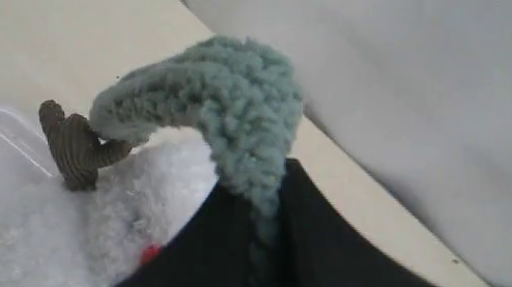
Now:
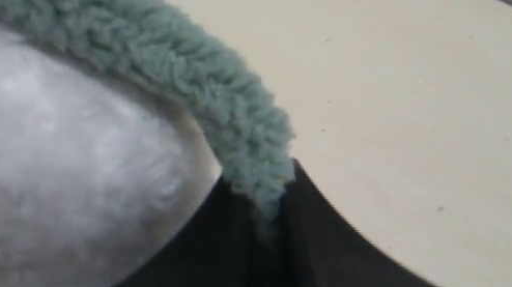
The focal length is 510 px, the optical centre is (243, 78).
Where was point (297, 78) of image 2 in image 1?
hidden
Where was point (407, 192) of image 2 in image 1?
out of view
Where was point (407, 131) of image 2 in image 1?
hidden
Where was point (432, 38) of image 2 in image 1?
[361, 222]
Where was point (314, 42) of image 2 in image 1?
hidden
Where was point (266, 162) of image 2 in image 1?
moved
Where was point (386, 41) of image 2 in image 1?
hidden
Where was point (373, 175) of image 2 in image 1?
out of view
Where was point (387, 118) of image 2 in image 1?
hidden
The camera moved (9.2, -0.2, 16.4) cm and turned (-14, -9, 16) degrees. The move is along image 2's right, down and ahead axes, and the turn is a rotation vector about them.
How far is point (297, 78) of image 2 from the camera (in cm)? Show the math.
Same point in image 1: hidden, so can't triangulate
Depth ≈ 31.9 cm
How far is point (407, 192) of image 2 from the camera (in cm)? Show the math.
Same point in image 1: out of view, so can't triangulate
Depth ≈ 31.5 cm
